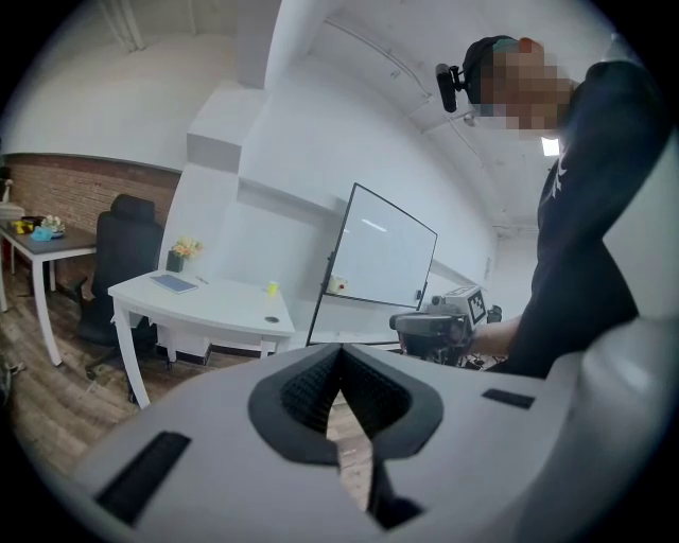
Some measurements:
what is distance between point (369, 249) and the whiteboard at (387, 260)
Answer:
roughly 0.2 m
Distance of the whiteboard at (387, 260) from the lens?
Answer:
Around 1.4 m.
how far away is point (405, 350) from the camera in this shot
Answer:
Somewhere near 0.3 m.
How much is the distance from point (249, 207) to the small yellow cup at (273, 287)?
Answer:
roughly 0.7 m
